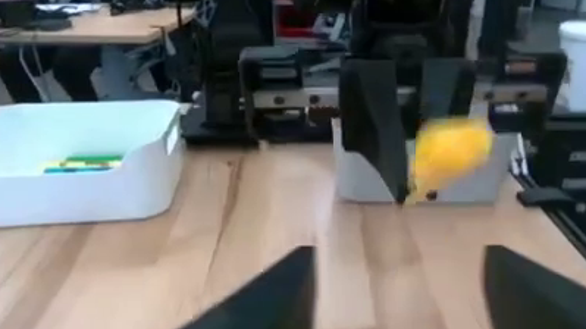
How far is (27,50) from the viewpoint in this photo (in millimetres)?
2098

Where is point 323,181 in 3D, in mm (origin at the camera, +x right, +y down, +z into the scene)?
(38, 20, 559)

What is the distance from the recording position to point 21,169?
567 mm

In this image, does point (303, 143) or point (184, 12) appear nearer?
point (303, 143)

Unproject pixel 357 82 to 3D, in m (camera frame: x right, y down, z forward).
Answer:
(0.035, -0.043, 0.252)

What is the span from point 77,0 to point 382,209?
221.9 centimetres

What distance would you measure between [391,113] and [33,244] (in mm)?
375

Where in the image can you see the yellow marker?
(451, 153)

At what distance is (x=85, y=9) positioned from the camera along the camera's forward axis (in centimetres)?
228.0

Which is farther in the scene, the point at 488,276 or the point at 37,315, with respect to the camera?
the point at 37,315

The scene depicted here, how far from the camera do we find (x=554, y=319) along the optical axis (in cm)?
6.9

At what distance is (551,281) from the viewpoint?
0.254 ft

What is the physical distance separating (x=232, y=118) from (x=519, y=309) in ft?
1.938

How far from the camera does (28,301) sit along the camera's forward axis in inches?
15.40

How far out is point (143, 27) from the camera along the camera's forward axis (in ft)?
6.386

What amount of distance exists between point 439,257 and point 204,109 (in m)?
0.426

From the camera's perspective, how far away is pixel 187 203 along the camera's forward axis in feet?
1.728

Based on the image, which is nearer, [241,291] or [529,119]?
[241,291]
